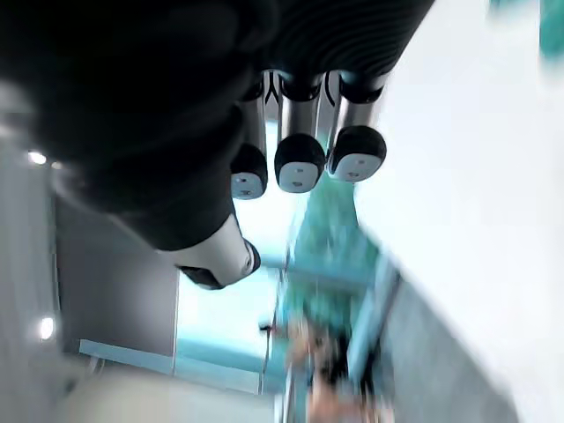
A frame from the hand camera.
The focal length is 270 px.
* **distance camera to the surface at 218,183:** 8 centimeters
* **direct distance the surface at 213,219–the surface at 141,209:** 3 centimeters
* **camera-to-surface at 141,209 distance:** 7 centimeters
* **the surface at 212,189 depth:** 8 centimeters
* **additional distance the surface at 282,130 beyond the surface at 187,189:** 5 centimeters
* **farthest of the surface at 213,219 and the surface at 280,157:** the surface at 280,157
